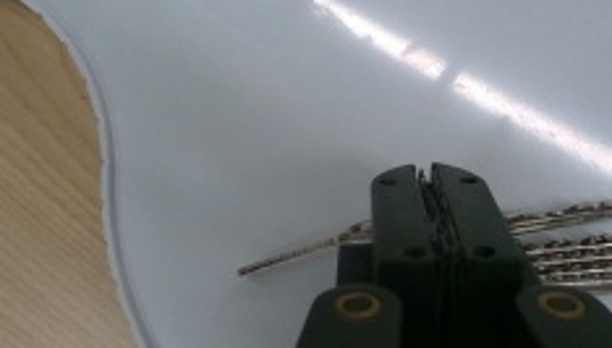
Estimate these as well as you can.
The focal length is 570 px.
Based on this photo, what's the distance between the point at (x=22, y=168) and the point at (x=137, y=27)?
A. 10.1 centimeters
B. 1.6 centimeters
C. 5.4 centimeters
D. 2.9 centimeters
C
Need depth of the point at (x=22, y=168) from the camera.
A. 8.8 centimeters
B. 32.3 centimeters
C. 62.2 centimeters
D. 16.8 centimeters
D
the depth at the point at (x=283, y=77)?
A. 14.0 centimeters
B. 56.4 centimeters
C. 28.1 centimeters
A
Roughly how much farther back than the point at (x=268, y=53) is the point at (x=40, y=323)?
2.5 centimeters
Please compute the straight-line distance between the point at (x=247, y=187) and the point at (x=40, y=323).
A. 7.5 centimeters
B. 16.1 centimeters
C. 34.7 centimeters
A
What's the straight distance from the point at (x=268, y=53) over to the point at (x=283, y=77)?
0.7 centimeters
